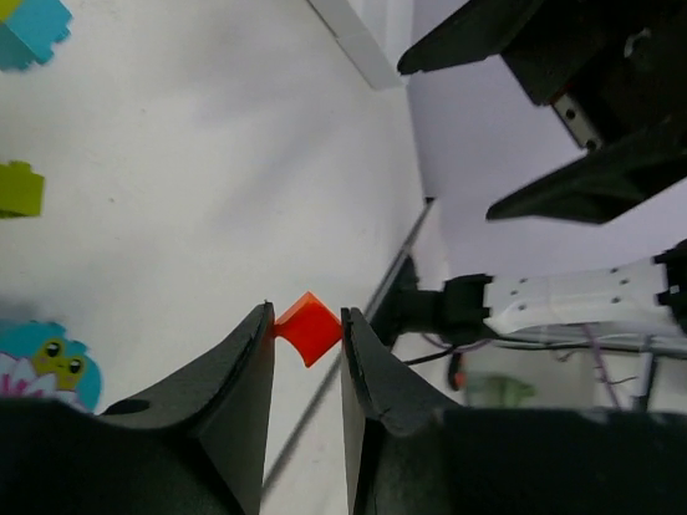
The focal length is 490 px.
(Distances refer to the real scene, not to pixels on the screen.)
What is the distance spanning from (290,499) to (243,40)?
41.6cm

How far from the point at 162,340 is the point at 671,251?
497mm

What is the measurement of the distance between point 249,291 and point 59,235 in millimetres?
176

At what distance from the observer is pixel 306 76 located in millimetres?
498

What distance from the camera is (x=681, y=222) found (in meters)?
0.777

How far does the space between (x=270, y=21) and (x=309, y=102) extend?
89 millimetres

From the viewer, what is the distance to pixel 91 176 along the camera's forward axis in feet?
0.893

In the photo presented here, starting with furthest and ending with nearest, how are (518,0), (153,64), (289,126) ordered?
(289,126)
(153,64)
(518,0)

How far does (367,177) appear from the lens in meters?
0.644

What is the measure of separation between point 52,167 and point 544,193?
24.3cm

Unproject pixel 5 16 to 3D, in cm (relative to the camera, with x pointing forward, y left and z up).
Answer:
(20.1, 14.4, 10.3)

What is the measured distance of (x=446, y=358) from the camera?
1024 mm

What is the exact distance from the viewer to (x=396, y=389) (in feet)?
0.274

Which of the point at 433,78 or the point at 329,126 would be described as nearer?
the point at 329,126

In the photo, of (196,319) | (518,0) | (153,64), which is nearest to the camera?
(518,0)

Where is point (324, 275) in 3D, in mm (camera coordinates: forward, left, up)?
(533, 21, -20)

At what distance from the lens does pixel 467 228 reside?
933 mm

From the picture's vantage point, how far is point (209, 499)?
0.070m

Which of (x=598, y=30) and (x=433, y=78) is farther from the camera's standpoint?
(x=433, y=78)

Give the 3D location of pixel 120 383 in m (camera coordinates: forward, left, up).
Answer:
(0.290, 0.136, -0.077)

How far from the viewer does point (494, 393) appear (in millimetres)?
1175

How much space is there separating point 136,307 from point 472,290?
448 millimetres

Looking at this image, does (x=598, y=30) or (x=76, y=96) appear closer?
(x=598, y=30)
